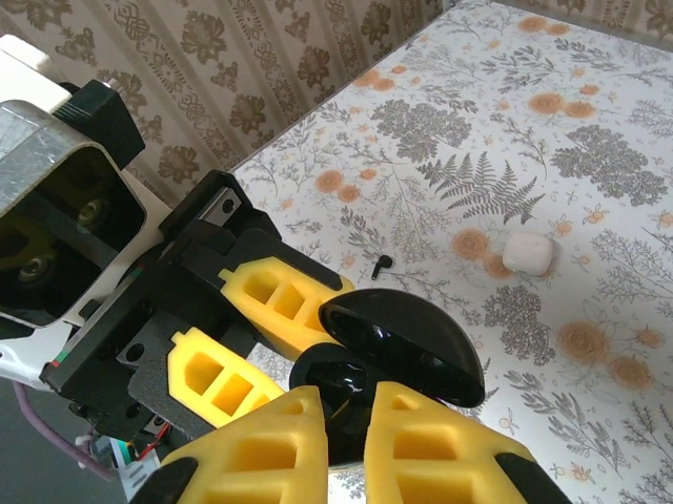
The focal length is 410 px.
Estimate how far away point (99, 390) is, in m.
0.141
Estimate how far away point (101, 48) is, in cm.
51.3
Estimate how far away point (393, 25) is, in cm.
75.2
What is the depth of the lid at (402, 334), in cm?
10.4
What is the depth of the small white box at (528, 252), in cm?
44.2
